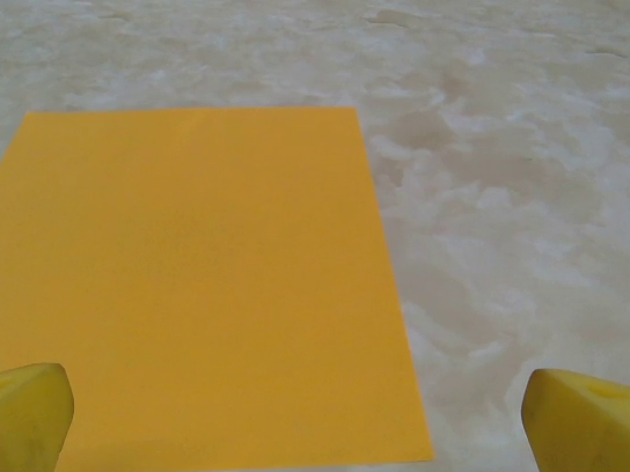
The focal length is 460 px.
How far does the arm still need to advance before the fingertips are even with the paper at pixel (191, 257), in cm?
10 centimetres.
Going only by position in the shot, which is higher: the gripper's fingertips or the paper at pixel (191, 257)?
The paper at pixel (191, 257).
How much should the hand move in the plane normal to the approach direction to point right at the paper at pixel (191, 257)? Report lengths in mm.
46 millimetres left, then 29 millimetres down.
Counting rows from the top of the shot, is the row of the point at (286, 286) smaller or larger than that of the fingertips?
Smaller.
